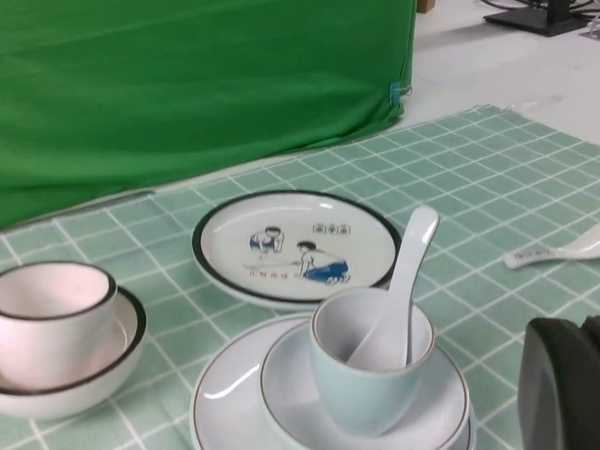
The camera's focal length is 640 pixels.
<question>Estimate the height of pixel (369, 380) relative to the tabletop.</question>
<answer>Around 8.6 cm.</answer>
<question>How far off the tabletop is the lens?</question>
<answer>Around 33.9 cm.</answer>
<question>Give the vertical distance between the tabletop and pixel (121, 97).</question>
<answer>Around 10.0 cm.</answer>
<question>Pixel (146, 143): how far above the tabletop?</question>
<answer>Around 4.7 cm.</answer>
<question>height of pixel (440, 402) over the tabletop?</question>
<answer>Around 1.6 cm.</answer>
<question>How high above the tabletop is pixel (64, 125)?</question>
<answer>Around 8.2 cm.</answer>
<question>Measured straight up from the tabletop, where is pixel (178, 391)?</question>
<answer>Around 0.0 cm.</answer>
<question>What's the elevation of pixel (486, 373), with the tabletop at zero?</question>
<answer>Around 0.0 cm.</answer>
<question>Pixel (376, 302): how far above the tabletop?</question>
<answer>Around 8.8 cm.</answer>
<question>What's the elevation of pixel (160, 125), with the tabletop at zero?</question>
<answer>Around 6.2 cm.</answer>
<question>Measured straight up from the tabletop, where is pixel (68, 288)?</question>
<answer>Around 6.7 cm.</answer>
